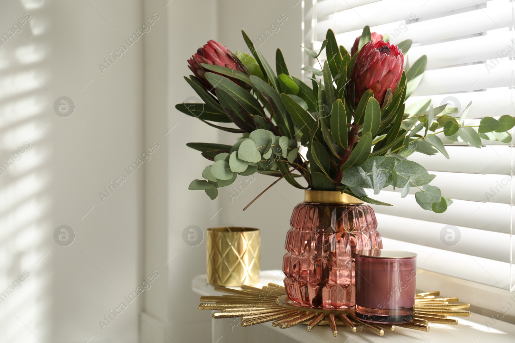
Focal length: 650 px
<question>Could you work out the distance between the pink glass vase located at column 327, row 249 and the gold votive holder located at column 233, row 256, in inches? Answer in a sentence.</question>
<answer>The pink glass vase located at column 327, row 249 and the gold votive holder located at column 233, row 256 are 12.5 in apart.</answer>
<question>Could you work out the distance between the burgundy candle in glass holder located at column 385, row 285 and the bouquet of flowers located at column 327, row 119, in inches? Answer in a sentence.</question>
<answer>The burgundy candle in glass holder located at column 385, row 285 and the bouquet of flowers located at column 327, row 119 are 9.5 in apart.</answer>
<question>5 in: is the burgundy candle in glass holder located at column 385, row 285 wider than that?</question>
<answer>Nope.</answer>
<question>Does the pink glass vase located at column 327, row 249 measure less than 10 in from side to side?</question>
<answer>Yep.</answer>
